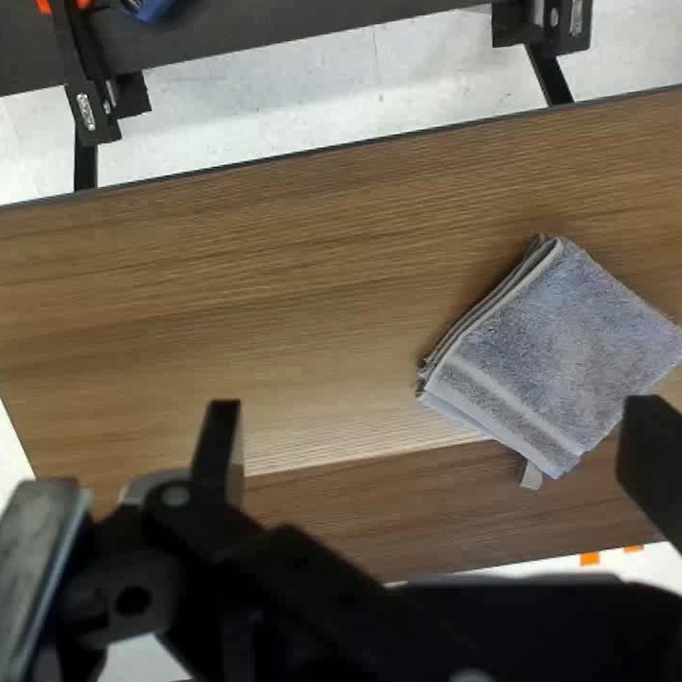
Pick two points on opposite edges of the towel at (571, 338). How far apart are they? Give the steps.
Actual size ≈ 17.1 cm
Opposite edges: (482, 433), (623, 285)
Apparent size = √((623 − 482)² + (433 − 285)²) = 204 px
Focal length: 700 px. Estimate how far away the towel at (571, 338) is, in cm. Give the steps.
Distance from the camera = focal length × actual size ÷ apparent size = 700 × 17.1 ÷ 204 = 58.7 cm
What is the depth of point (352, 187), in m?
0.539
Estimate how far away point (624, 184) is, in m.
0.554
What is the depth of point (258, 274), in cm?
56.6
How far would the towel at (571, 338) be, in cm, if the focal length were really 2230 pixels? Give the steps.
Distance from the camera = focal length × actual size ÷ apparent size = 2230 × 17.1 ÷ 204 = 186.9 cm
